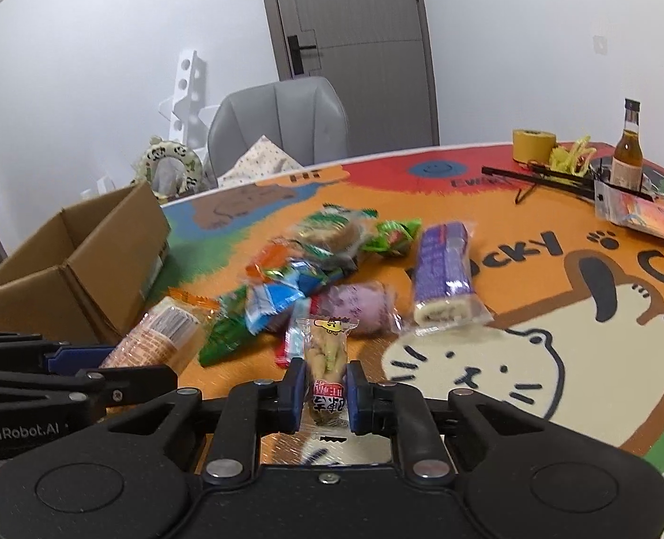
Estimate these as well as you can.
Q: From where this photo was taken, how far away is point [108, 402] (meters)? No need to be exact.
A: 0.12 meters.
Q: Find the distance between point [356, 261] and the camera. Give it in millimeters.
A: 315 millimeters.
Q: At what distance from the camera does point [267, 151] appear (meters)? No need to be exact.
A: 1.11 meters.
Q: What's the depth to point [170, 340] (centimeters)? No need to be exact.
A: 17 centimeters.
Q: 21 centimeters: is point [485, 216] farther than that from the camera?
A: Yes.
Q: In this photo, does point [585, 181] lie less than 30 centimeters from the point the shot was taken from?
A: No.
